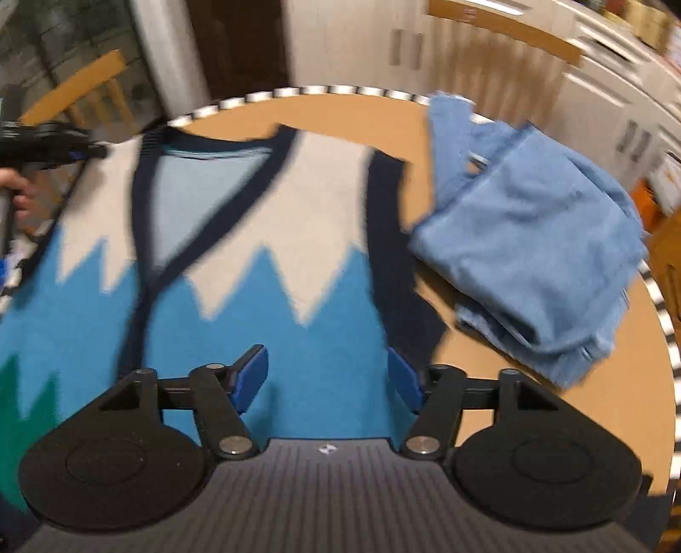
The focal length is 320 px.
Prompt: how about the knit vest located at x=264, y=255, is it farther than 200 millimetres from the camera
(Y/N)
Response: Y

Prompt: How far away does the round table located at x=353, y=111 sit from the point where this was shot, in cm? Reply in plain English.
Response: In camera coordinates, the round table located at x=353, y=111 has a depth of 34.4 centimetres.

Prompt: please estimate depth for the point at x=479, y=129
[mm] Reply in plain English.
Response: The point at x=479, y=129 has a depth from the camera of 311 millimetres.

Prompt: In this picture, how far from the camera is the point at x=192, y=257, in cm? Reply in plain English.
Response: The range from the camera to the point at x=192, y=257 is 24.0 centimetres.

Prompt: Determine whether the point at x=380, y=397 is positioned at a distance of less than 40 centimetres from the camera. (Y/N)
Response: Y

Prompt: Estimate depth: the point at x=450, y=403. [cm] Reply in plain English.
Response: The point at x=450, y=403 is at a depth of 7.4 centimetres.

